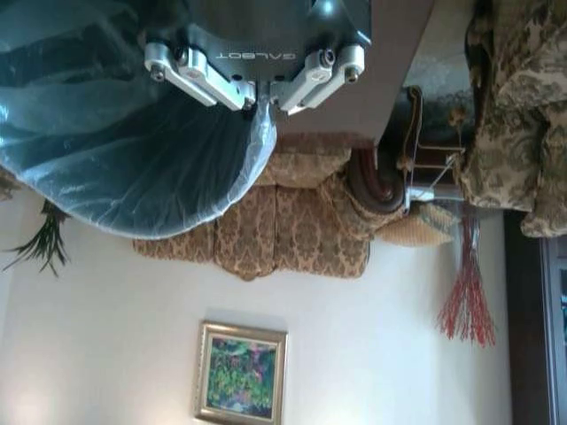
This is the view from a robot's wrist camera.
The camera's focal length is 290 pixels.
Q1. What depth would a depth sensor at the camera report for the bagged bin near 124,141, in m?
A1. approx. 0.25 m

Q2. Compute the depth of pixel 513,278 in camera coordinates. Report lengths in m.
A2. approx. 2.29 m

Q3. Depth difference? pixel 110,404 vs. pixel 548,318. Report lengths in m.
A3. approx. 0.85 m

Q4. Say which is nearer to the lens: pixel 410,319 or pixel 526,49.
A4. pixel 526,49

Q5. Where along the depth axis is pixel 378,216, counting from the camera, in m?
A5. approx. 1.75 m

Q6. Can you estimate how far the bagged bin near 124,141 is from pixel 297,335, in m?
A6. approx. 2.55 m

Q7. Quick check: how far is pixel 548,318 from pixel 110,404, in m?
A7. approx. 3.71 m

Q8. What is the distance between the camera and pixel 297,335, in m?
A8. approx. 2.62 m

